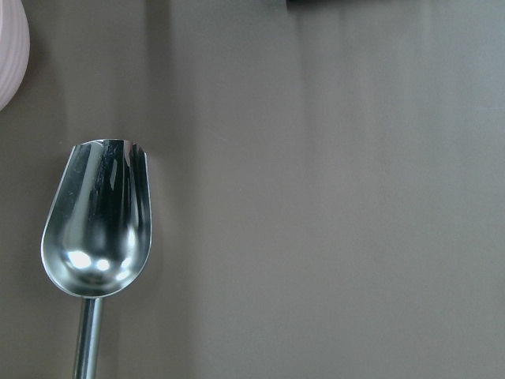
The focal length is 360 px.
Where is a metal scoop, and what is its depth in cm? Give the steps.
Location: (95, 246)
Opposite edges: (42, 243), (140, 271)
Apparent size = sqrt((140 - 42)**2 + (271 - 243)**2) = 102 px
True size ~ 8.9 cm
Distance = focal length * true size / apparent size = 360 * 8.9 / 102 = 31.4 cm
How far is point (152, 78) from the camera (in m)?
0.36
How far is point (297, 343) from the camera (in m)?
0.36
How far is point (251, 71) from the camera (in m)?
0.36
